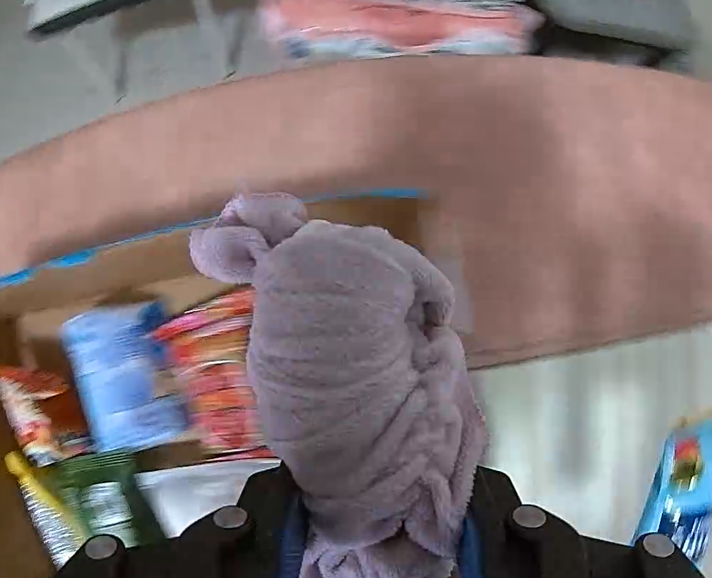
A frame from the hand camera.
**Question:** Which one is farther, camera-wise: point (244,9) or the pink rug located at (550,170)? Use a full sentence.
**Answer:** Between point (244,9) and the pink rug located at (550,170), the one lying at greater depth is point (244,9).

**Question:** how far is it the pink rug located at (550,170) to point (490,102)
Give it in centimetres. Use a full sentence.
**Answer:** The direct distance between the pink rug located at (550,170) and point (490,102) works out to 6.8 centimetres.

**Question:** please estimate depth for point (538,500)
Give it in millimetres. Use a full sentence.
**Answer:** The range from the camera to point (538,500) is 283 millimetres.

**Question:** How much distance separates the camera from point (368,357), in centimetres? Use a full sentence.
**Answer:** Point (368,357) sits 8.4 centimetres from the camera.

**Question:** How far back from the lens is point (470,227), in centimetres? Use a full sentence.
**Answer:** From the viewpoint of this photo, point (470,227) is 29.2 centimetres away.

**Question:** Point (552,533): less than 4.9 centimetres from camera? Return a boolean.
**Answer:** False

